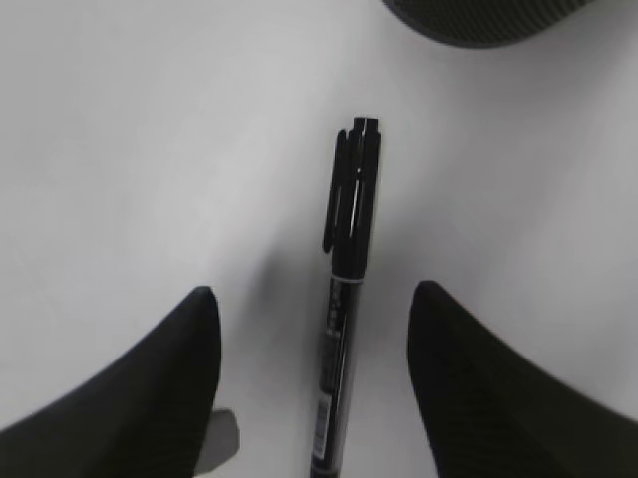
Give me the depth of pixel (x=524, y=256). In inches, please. 6.3
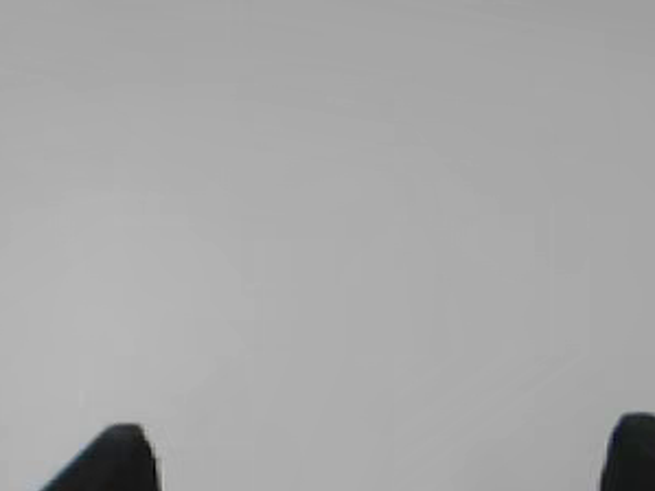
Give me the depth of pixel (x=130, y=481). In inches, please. 4.1
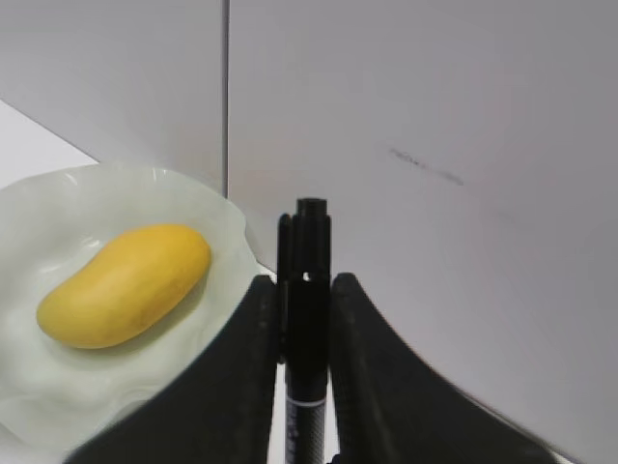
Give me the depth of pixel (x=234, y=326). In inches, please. 3.6
